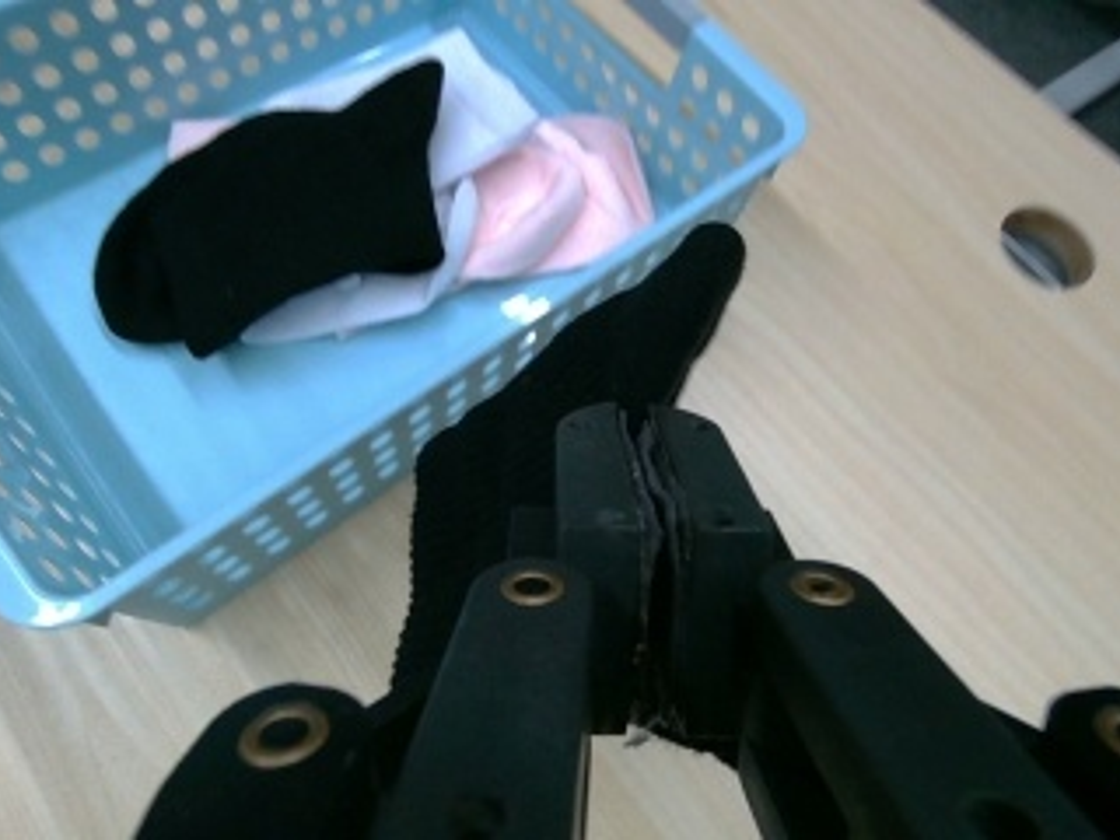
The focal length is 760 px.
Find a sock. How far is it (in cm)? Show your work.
Position in the image: (292, 208)
Endpoints: (96, 287), (426, 160)
Size in the image = sqrt((426 - 96)^2 + (287 - 160)^2) = 354 px
Physical size ≈ 13.7 cm
Distance from the camera = focal length * physical size / size in the image = 760 * 13.7 / 354 = 29.4 cm
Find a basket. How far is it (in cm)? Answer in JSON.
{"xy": [127, 474], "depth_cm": 28.2}
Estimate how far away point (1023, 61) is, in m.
1.346
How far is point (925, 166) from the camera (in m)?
0.389
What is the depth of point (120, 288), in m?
0.295
